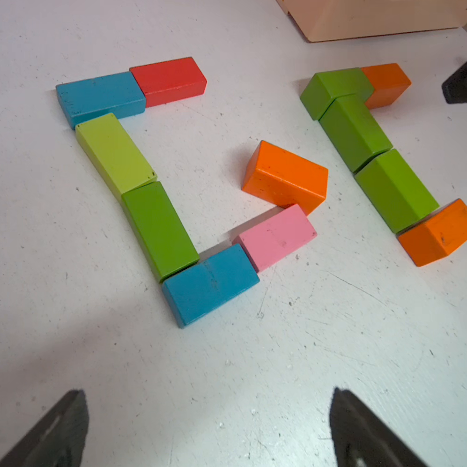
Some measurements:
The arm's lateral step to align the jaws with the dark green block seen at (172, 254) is 2.2 centimetres to the left.
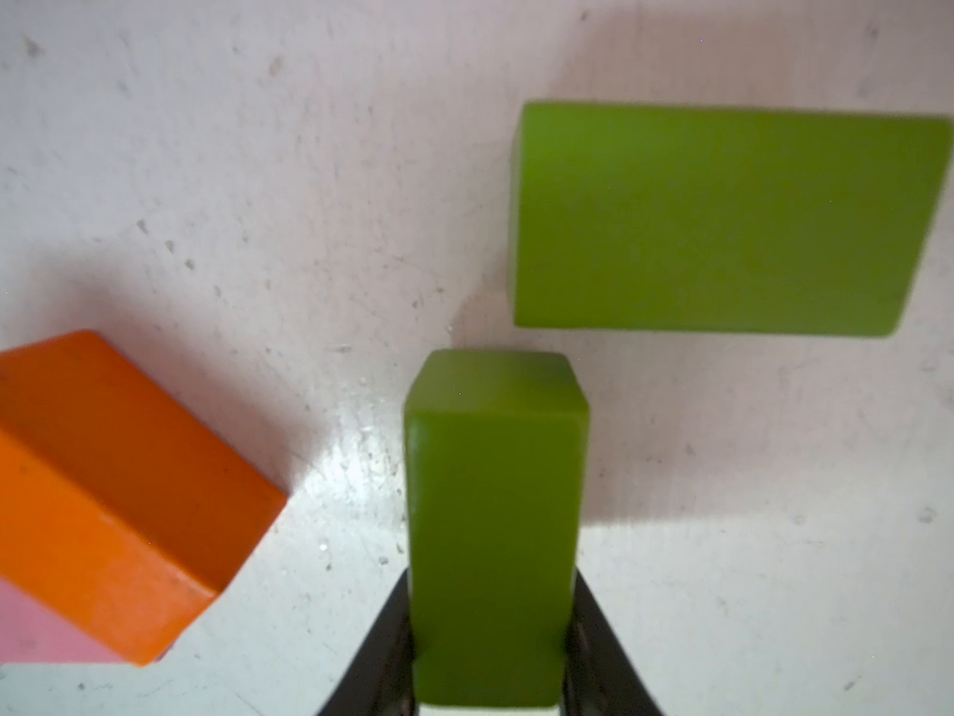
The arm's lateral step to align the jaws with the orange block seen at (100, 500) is 7.4 centimetres to the left.
